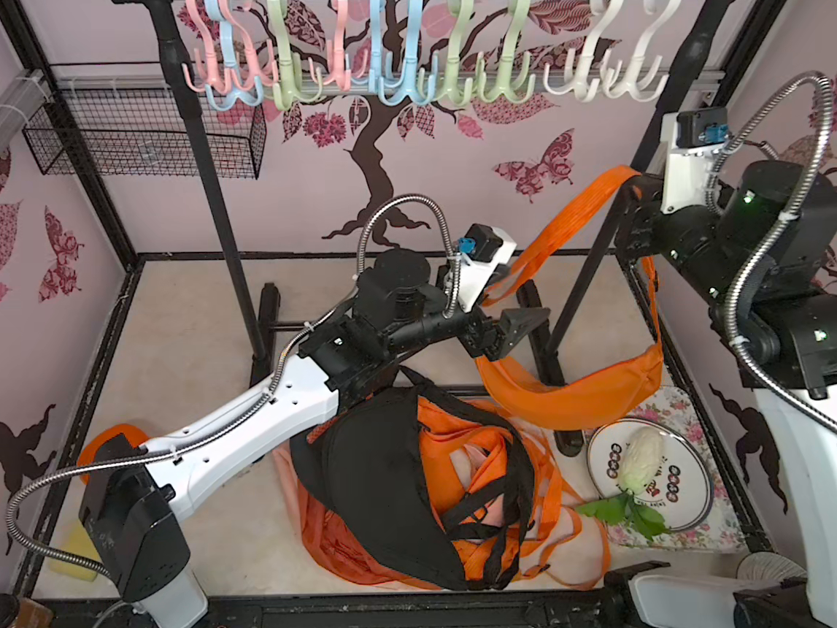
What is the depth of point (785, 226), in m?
0.386
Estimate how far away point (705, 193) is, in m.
0.478
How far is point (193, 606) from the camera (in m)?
0.615
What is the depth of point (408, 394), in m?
0.899
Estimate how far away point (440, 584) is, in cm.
70.8
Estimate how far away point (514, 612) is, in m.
0.773
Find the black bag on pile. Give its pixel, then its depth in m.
(424, 478), 0.805 m
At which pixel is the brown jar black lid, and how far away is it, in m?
(5, 617), 0.673 m
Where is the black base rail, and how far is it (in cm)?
(536, 626), 75.9 cm
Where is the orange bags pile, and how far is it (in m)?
(390, 484), 0.774 m
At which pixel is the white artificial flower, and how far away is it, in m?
(641, 461), 0.866 m
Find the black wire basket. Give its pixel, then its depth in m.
(122, 136), 1.235 m
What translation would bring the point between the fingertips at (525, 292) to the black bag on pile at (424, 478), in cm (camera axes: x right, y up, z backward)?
-10.6, -28.0, -15.6
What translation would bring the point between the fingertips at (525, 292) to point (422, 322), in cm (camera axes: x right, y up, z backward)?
-13.4, -3.4, 7.2
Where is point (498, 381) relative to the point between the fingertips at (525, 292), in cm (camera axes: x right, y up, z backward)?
0.5, -13.1, -14.7
